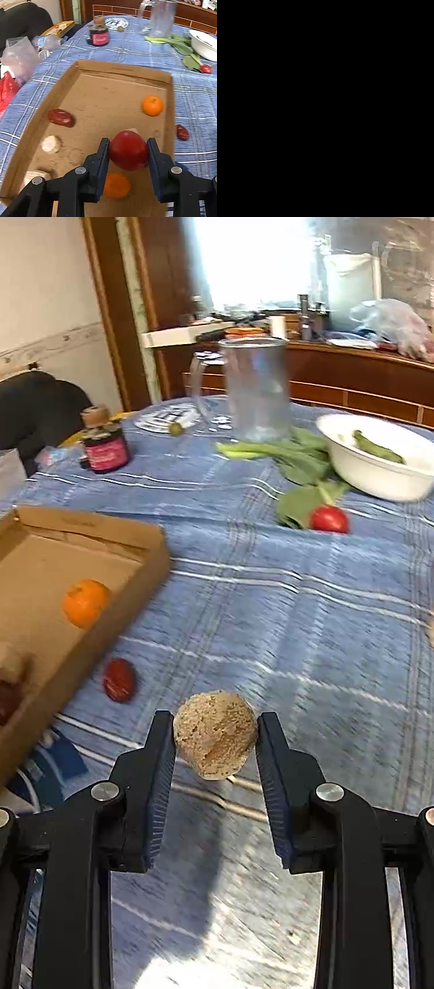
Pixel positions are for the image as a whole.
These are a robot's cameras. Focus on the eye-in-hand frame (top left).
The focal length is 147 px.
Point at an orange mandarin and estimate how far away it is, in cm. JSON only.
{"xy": [152, 106], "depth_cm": 23.5}
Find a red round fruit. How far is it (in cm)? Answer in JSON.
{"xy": [129, 150], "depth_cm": 9.9}
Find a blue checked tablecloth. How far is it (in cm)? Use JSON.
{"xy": [213, 114], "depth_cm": 26.0}
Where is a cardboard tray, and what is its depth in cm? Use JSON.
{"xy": [122, 76], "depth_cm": 30.1}
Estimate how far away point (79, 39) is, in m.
0.419
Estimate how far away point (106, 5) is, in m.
0.943
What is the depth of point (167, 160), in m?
0.085
